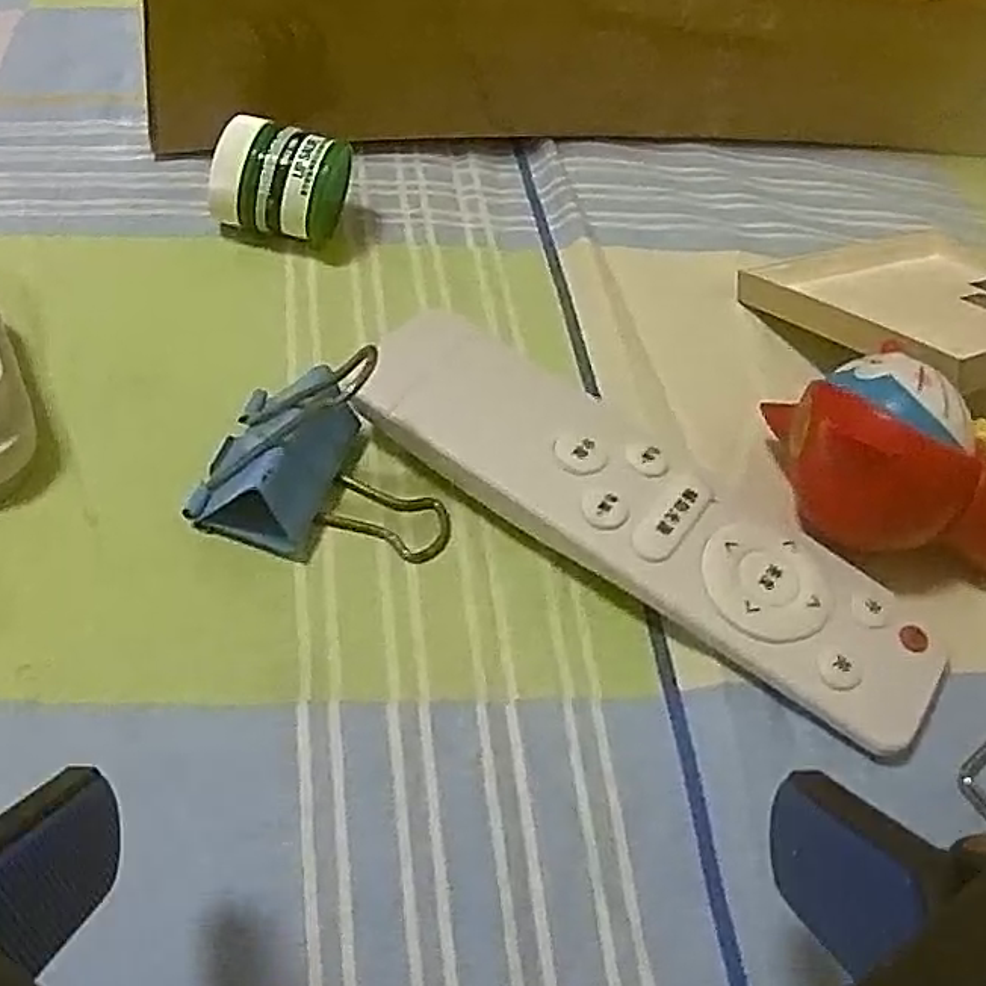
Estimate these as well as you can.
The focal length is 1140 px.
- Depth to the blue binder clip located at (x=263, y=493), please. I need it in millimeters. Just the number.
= 227
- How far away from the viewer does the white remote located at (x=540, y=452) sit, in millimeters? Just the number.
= 243
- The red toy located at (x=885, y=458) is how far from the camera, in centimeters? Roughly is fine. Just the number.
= 23
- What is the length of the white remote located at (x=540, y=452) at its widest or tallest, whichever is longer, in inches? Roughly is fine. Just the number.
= 6
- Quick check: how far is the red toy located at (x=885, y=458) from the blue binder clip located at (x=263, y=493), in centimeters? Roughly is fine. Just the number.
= 13
